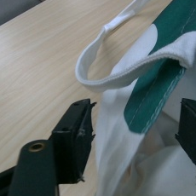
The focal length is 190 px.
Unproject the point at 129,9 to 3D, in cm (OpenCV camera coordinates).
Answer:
(5.5, -15.4, 31.4)

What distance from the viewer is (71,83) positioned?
0.848 feet

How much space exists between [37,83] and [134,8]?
20.6 cm

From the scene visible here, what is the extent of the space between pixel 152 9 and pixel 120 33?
0.270 feet

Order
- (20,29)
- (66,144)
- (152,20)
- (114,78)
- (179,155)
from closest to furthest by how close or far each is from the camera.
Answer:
(66,144) < (114,78) < (179,155) < (152,20) < (20,29)

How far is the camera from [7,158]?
21.6 cm

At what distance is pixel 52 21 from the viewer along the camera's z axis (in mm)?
363

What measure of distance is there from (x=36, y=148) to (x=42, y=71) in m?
0.234

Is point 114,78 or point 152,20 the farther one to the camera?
point 152,20

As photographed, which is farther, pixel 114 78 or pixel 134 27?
pixel 134 27

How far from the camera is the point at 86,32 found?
31.8cm

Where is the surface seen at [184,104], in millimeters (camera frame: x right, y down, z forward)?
(44, 3, 89)

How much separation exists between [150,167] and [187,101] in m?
0.100

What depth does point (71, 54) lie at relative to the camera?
0.969 feet

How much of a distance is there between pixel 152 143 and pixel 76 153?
12.5 cm

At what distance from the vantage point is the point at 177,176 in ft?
0.507

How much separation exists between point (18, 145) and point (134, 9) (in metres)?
0.278

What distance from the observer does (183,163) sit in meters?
0.159

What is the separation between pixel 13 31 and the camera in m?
0.375

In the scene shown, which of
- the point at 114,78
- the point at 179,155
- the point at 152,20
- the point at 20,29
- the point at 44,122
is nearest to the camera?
the point at 114,78

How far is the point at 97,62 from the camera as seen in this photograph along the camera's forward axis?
273 mm

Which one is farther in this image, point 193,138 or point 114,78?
point 114,78

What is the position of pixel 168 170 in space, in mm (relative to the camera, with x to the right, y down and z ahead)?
(63, 65, 159)
